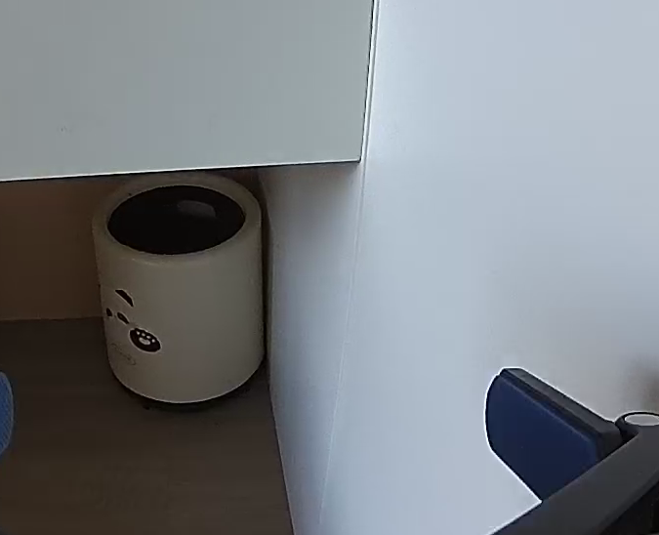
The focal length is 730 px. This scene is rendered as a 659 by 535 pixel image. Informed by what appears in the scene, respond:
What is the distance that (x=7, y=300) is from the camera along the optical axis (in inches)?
44.84

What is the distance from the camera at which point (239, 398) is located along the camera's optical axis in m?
1.086

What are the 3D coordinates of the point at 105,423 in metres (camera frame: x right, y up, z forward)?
(-0.332, -0.239, 1.032)

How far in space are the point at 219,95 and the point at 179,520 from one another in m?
0.676

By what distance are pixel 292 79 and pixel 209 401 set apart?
2.395ft

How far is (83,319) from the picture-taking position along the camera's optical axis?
118.2 centimetres

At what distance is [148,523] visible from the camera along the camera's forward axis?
910 mm

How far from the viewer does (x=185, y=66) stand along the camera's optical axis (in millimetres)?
419

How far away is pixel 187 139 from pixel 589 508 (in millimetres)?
410

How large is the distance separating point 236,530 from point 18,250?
567 mm

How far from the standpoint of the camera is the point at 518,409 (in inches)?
4.59

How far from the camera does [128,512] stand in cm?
91.9

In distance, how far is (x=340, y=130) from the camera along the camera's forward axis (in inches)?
18.64

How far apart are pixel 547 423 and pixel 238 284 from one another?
0.867m

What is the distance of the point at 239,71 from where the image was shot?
0.433 m

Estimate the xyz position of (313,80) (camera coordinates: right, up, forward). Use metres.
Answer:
(-0.009, 0.119, 0.451)

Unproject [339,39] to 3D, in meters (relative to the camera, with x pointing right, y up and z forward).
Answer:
(0.008, 0.143, 0.437)
